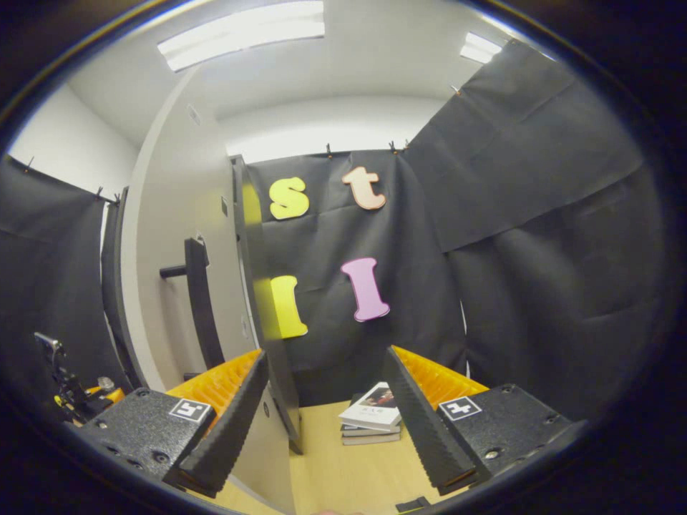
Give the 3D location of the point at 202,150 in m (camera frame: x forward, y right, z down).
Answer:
(0.277, -0.220, -0.199)

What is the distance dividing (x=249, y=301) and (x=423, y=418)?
43.0 cm

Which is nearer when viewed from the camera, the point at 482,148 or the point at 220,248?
the point at 220,248

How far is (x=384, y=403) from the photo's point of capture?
0.496 metres

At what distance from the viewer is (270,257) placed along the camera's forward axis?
0.961m

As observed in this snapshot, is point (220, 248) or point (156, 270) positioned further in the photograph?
point (220, 248)

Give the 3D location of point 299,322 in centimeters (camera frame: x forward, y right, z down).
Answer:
(88.0, -17.6, 30.2)

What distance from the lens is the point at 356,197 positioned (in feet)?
3.380

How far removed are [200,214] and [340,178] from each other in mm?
928

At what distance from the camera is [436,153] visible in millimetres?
838

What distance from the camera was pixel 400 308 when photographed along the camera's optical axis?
2.939 ft

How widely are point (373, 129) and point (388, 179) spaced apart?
66.6cm

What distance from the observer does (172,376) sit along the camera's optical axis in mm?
108

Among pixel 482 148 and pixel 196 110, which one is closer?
pixel 196 110

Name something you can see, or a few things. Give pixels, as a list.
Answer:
- light wooden table (336, 472)

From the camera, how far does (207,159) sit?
30.5cm

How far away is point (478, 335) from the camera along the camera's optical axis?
71.0cm

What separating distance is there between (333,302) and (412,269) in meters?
0.360
